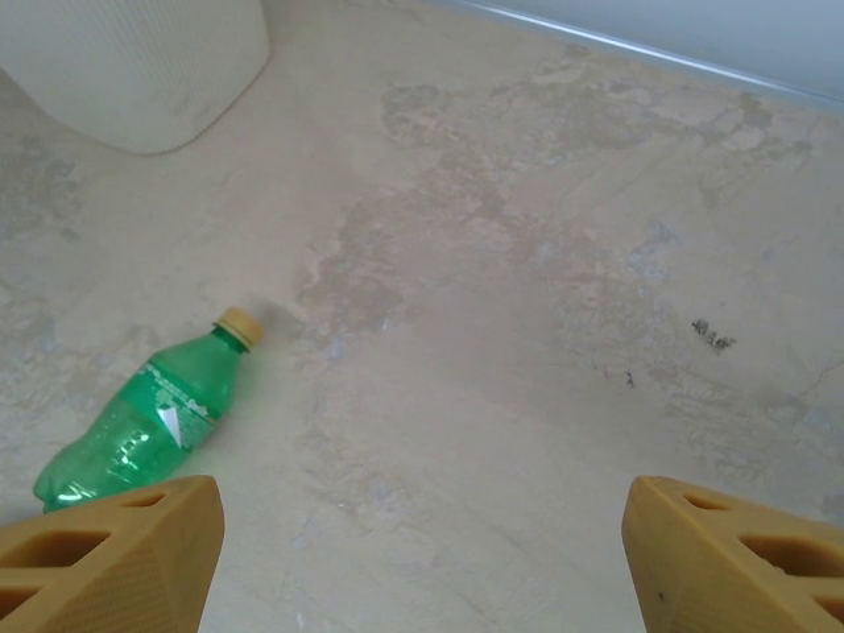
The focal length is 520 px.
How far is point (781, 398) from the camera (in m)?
0.36
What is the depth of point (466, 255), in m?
0.42
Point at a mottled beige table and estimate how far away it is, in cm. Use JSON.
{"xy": [554, 264], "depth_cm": 41.4}
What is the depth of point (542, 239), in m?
0.43
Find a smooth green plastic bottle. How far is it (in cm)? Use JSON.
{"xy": [139, 422], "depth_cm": 31.2}
